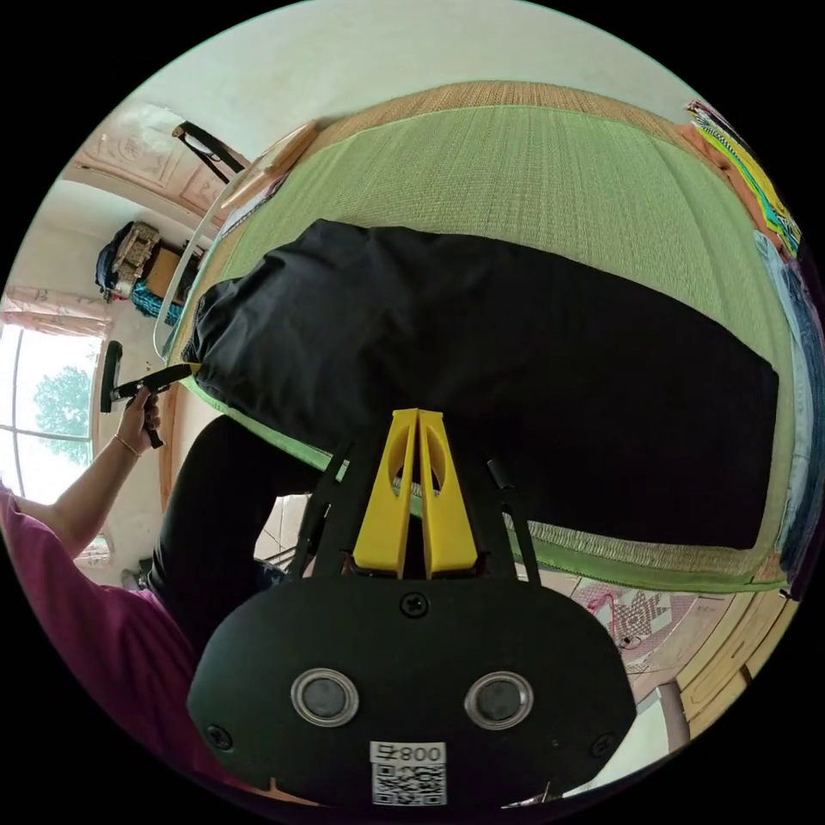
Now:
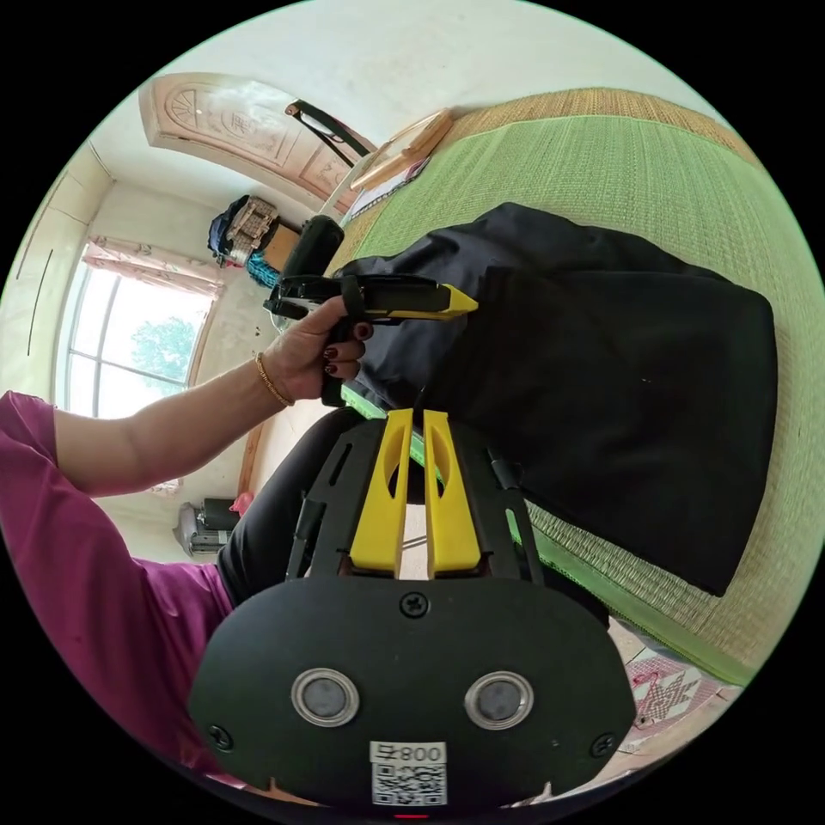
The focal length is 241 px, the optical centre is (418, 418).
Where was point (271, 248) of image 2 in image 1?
[153, 275]
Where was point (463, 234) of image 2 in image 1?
[287, 252]
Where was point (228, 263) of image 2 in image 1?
[114, 297]
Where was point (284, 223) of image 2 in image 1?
[166, 246]
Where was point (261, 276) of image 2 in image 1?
[146, 306]
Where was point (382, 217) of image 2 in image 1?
[244, 237]
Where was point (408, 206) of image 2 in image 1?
[264, 224]
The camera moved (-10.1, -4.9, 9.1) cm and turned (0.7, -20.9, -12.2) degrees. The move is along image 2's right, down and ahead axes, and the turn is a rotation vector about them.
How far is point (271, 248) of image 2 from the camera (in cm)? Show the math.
Match in image 1: (153, 275)
Lens distortion: too large to triangulate
Depth by eye ≈ 189.7 cm
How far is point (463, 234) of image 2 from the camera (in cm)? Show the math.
Match in image 1: (287, 252)
Lens distortion: too large to triangulate
Depth by eye ≈ 30.0 cm
